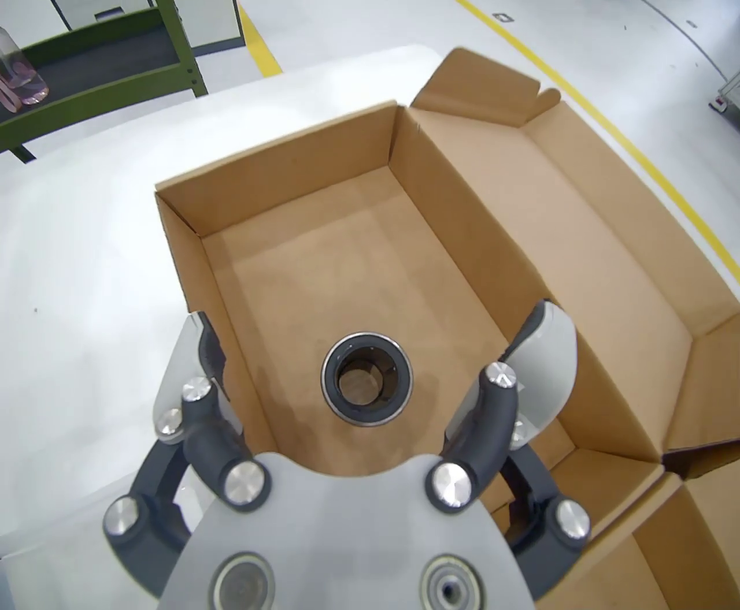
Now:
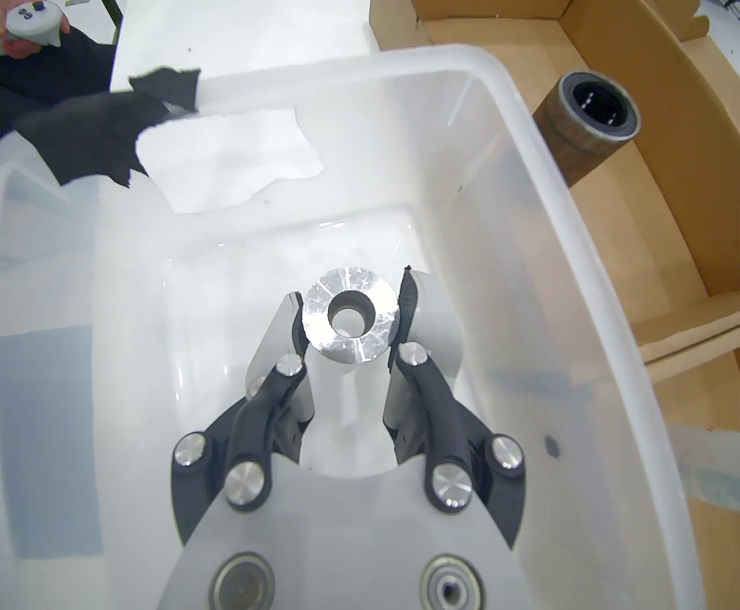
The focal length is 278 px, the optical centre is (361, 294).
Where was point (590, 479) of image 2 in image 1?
out of view
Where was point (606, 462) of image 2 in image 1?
out of view
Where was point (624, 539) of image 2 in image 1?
out of view
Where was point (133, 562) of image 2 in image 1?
out of view
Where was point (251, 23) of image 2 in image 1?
[88, 264]
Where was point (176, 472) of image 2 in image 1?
on the gripper
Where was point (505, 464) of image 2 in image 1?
on the gripper
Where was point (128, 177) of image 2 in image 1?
out of view
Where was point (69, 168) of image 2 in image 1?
out of view
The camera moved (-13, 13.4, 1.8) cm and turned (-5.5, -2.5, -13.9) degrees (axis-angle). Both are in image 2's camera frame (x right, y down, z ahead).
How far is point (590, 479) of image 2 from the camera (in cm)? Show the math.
Same point in image 1: out of view, so can't triangulate
Depth by eye ~ 9.3 cm
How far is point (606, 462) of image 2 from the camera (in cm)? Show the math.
Same point in image 1: out of view, so can't triangulate
Depth by eye ~ 8.5 cm
